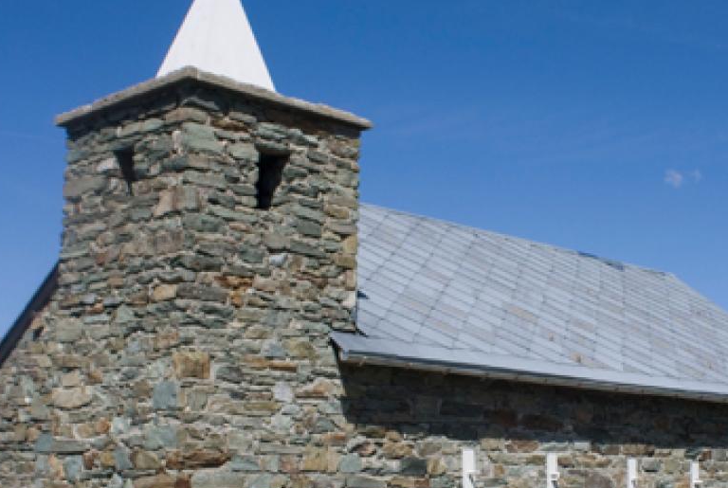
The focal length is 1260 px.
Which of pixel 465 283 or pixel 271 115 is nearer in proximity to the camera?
pixel 271 115

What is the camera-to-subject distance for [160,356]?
13.4 m

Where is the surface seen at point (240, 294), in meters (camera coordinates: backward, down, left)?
(-13.64, 0.54, 1.32)

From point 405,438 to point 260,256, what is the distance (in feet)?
9.19

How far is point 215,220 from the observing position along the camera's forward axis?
1360 cm

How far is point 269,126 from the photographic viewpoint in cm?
1421

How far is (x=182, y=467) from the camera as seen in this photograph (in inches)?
511

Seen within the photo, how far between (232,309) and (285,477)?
1.89 metres

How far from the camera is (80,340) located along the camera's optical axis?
48.1 feet

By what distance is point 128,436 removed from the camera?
1356 cm

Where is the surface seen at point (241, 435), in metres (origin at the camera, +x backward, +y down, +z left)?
(-13.32, 2.02, 1.29)

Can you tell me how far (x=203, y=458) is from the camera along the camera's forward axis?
13060mm

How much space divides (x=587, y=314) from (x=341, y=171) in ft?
22.6

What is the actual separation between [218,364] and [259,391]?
555mm

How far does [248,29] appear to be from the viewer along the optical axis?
15450mm

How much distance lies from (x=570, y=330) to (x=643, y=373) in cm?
138

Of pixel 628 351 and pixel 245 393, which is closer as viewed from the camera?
pixel 245 393

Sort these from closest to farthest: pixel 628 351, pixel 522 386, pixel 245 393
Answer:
pixel 245 393, pixel 522 386, pixel 628 351

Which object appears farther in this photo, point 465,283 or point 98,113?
point 465,283

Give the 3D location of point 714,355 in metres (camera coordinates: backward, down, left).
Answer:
(-20.87, 1.88, -5.90)

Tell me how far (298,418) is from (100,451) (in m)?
2.24

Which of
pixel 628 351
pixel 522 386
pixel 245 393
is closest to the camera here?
pixel 245 393

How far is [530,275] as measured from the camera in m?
20.8
